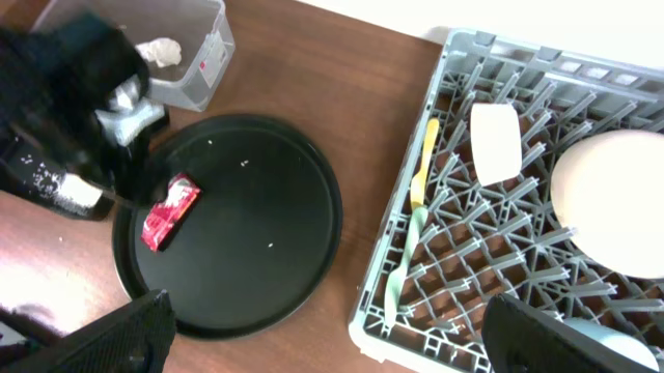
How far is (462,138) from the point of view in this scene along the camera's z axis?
55.1cm

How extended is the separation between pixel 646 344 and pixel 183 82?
2.430ft

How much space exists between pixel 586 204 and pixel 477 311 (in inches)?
7.71

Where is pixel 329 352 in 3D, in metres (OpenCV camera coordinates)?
(0.001, 0.233, 0.466)

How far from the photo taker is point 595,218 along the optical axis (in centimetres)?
40.9

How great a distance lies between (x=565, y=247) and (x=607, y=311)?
0.306ft

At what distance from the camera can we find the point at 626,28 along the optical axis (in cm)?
47.5

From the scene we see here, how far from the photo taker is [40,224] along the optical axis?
0.562 meters

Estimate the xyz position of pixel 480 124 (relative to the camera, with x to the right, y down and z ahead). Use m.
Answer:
(0.204, -0.082, 0.451)

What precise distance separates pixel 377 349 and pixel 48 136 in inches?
16.93

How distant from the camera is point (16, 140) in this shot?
2.033ft

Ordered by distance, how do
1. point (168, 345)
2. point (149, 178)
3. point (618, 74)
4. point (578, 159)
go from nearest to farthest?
point (168, 345), point (149, 178), point (578, 159), point (618, 74)

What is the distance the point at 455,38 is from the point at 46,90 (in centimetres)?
52.6

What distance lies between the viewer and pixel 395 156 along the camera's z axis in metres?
0.564

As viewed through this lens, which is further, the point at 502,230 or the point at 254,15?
the point at 254,15

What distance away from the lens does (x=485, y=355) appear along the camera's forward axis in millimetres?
432

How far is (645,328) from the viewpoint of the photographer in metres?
0.436

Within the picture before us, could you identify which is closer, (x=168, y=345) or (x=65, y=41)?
(x=168, y=345)

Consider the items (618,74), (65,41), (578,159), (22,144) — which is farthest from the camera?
(22,144)

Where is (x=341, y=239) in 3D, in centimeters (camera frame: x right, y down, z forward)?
(2.0, 8.4, 52.1)

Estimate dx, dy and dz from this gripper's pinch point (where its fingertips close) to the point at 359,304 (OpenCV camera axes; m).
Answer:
(0.037, 0.106, 0.305)

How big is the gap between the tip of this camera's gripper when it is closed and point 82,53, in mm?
324

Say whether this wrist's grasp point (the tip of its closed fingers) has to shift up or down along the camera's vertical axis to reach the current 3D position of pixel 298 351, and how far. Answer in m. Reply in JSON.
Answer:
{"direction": "down", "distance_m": 0.198}

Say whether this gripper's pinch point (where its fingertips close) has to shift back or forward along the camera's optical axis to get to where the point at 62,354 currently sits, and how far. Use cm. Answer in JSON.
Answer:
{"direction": "back", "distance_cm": 3.7}

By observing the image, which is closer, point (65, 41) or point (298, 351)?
point (65, 41)

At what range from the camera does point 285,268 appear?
50.9cm

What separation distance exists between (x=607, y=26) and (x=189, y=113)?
682mm
